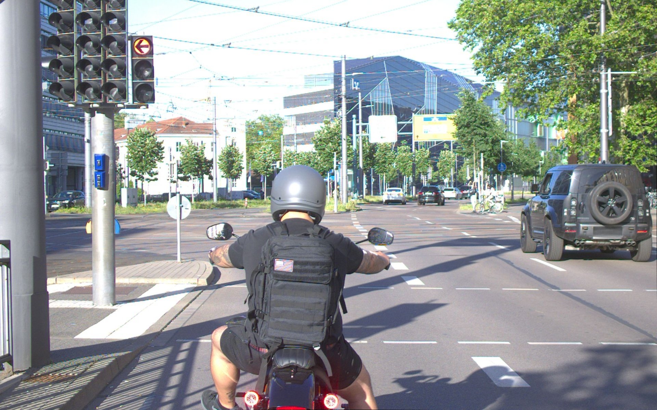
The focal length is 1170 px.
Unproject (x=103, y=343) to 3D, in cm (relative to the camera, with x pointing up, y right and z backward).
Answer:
(-132, -206, -1083)

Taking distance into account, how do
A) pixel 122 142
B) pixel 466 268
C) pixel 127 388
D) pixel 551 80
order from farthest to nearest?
pixel 551 80, pixel 466 268, pixel 122 142, pixel 127 388

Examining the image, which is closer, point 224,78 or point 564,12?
point 224,78

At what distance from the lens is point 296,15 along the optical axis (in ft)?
105

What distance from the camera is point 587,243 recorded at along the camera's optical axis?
22259mm

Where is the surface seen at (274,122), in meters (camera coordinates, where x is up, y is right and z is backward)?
(4.98, -3.27, -74.78)

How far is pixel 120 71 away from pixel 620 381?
23.4 ft

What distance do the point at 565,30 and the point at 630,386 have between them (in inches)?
2147

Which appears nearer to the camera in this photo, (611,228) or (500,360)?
(500,360)

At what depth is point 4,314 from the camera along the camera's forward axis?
8255mm

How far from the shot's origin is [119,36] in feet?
44.7

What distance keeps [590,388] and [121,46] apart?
721cm

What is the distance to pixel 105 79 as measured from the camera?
13.8 metres

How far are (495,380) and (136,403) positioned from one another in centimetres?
286

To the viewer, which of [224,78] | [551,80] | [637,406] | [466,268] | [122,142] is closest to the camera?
[637,406]

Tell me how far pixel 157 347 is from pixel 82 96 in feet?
13.0

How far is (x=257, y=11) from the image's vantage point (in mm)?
26892

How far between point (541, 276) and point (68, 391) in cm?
1253

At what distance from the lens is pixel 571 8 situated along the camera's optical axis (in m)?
61.3

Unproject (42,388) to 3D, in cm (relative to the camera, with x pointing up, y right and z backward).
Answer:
(-128, -195, -804)

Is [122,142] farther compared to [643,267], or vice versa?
[643,267]

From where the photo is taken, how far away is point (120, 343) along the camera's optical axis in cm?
1098

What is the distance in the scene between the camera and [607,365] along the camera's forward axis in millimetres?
10063
